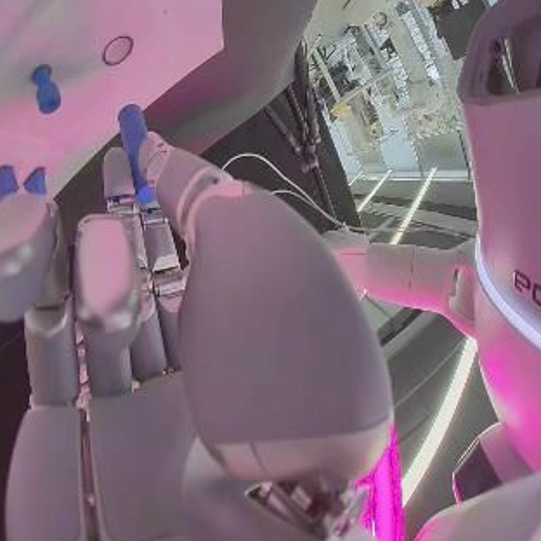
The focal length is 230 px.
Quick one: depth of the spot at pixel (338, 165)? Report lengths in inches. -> roughly 54.6 in
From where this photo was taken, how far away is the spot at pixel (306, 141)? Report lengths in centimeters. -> roughly 65.5 cm
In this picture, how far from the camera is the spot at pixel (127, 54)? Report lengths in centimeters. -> roughly 10.8 cm
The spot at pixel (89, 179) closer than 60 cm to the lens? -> yes
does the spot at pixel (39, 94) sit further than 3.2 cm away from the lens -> yes
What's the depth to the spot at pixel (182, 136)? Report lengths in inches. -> roughly 14.3 in
